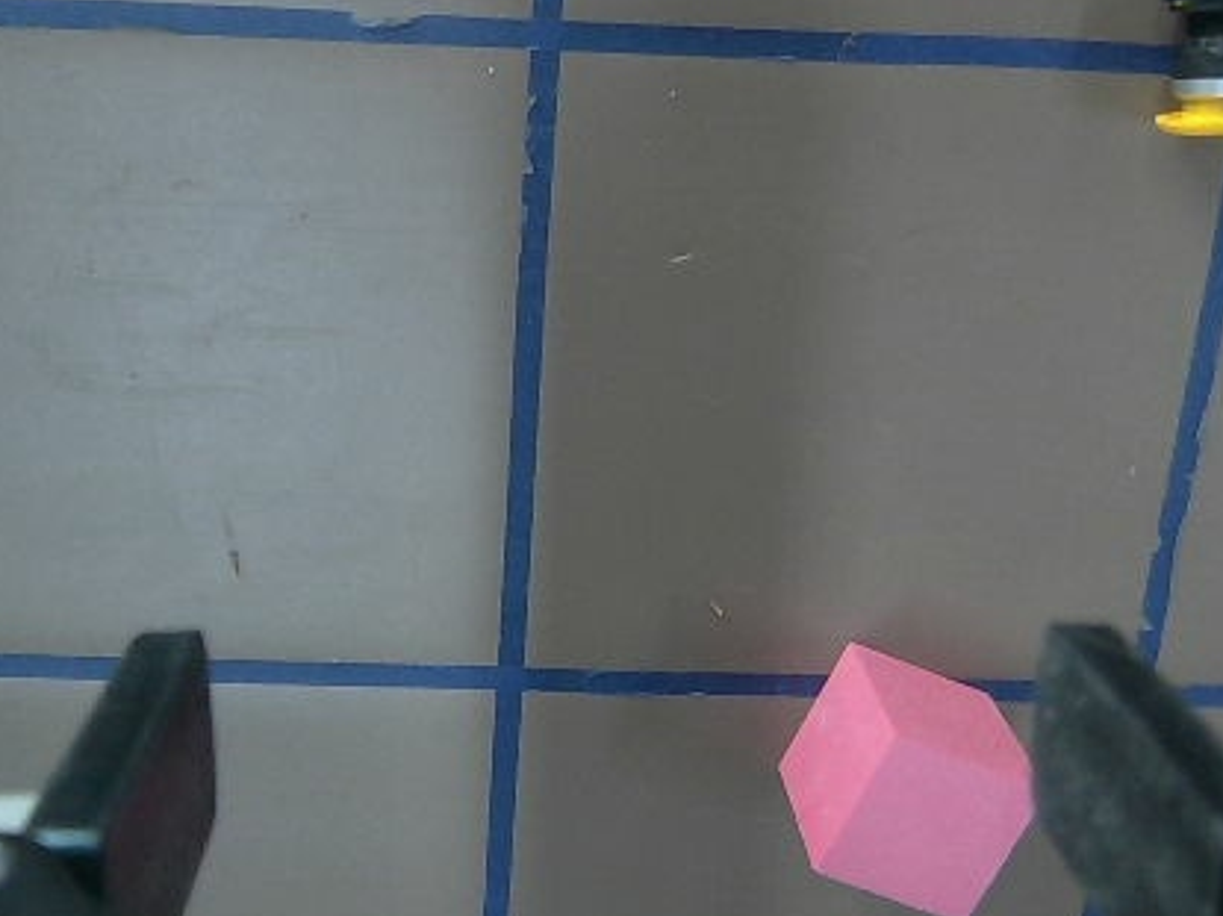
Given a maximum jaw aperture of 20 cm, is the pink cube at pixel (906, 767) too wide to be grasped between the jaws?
No
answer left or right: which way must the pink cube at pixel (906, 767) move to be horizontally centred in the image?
Left
